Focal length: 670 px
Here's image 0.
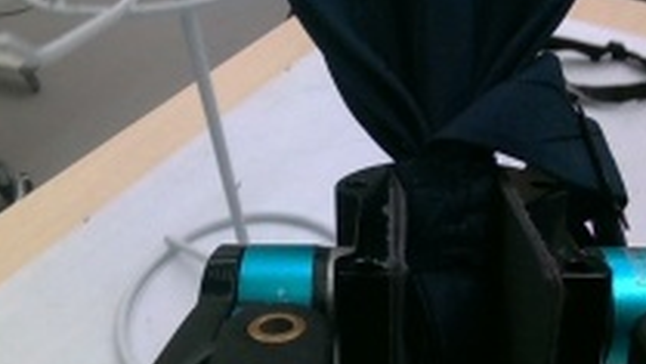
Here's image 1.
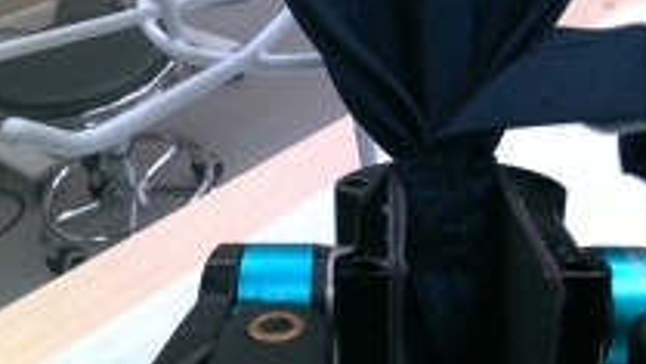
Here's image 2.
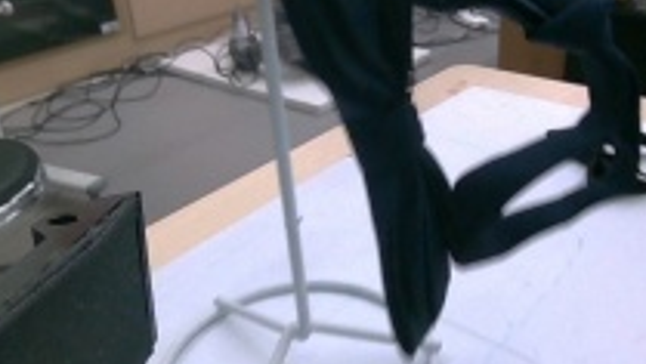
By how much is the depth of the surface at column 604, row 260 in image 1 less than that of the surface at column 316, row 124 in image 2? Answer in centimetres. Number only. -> 226.4
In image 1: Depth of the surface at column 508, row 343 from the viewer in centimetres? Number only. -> 8.4
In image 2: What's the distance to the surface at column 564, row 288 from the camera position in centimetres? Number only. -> 37.0
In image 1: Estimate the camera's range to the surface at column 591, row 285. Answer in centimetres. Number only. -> 7.2
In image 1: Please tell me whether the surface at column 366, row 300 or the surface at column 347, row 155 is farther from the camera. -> surface at column 347, row 155
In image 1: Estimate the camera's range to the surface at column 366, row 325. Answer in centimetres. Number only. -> 7.6
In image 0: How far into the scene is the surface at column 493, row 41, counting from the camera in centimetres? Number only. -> 8.4
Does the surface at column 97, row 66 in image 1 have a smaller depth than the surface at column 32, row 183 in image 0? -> yes
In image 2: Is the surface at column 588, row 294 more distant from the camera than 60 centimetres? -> no
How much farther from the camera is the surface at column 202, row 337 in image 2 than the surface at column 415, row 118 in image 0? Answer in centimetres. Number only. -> 27.7
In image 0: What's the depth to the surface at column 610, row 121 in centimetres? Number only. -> 46.3
